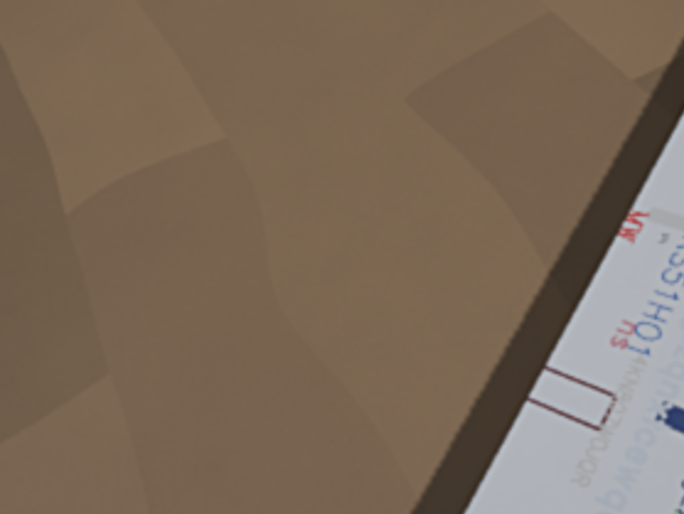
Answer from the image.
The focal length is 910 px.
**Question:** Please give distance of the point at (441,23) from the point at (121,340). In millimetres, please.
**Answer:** 89 mm

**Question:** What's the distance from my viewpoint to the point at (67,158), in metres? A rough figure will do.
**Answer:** 0.19 m

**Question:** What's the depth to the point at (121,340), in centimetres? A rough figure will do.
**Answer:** 16 cm

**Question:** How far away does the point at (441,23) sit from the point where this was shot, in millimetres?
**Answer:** 184 mm

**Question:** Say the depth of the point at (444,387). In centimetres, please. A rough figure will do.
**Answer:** 14 cm

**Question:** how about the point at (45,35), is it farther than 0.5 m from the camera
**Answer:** No

